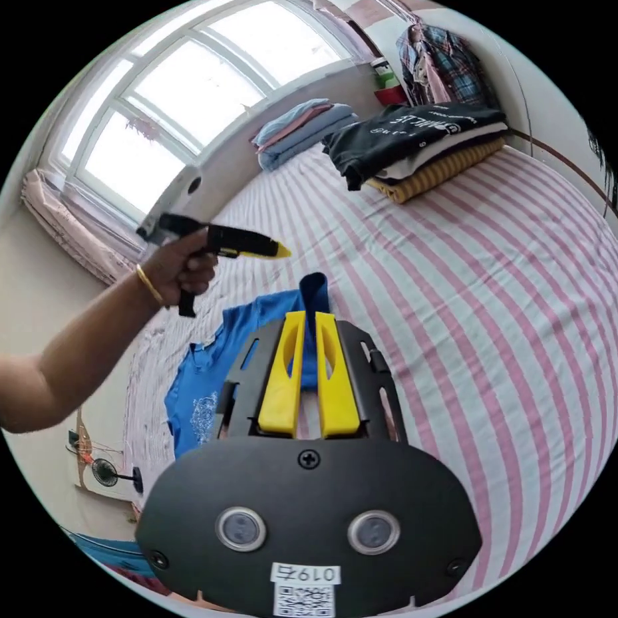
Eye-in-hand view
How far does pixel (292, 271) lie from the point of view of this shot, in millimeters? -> 349 millimeters
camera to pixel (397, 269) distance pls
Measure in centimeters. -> 21.9 centimeters
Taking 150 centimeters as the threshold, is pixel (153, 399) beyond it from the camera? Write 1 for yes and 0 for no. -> 0
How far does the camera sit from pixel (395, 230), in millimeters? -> 247 millimeters
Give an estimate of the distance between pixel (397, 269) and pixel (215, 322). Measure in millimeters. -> 428 millimeters
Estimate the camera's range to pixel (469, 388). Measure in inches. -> 4.7 inches
